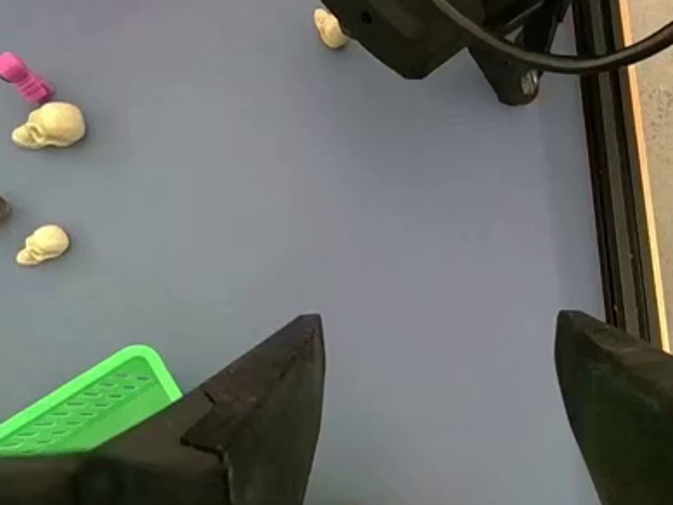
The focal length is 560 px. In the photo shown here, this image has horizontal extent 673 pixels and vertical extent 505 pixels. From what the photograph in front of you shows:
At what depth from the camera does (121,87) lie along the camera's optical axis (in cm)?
30.6

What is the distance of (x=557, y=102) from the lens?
0.318m

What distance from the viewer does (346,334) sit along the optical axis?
0.955 feet

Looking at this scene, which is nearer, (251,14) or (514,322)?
(514,322)

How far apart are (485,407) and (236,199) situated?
0.552 ft

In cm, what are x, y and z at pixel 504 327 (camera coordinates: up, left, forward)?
(-4.0, -9.0, 29.5)

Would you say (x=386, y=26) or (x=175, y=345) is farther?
(x=175, y=345)

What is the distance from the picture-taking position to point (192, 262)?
293mm

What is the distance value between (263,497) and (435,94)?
0.916 feet

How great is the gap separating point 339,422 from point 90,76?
221 millimetres

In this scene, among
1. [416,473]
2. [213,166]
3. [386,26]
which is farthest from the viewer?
[213,166]

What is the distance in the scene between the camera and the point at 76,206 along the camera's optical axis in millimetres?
295

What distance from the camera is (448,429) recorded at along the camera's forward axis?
0.936 ft

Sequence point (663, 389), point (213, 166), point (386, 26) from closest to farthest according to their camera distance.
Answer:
1. point (663, 389)
2. point (386, 26)
3. point (213, 166)

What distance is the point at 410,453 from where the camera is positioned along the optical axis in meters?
0.283

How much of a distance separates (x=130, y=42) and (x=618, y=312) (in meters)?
0.300

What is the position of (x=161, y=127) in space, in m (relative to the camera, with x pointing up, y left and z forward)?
(0.066, 0.091, 0.304)

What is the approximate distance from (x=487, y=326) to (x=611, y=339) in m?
0.212

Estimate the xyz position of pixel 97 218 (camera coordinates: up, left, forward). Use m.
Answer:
(0.017, 0.119, 0.294)

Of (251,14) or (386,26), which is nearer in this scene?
(386,26)

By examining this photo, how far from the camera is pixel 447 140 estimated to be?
12.24 inches

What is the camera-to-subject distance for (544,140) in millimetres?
314

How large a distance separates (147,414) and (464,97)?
0.234m
